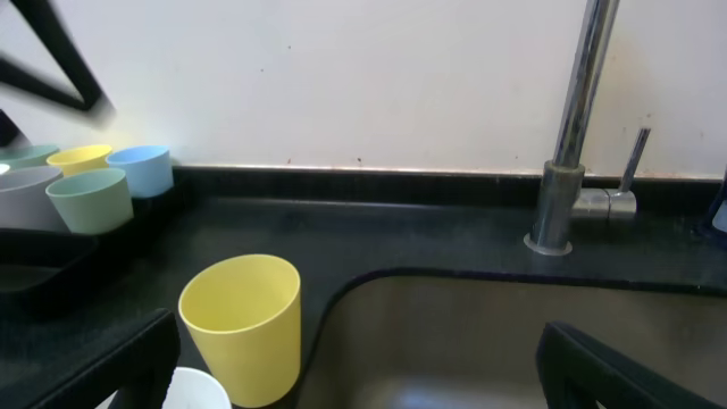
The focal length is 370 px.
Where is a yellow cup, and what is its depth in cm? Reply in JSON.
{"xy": [241, 297], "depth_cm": 27.0}
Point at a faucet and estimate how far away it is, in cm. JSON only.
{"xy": [566, 202], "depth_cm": 38.2}
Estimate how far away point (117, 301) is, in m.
0.358
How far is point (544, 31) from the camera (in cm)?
40.8
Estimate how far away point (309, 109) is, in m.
0.485
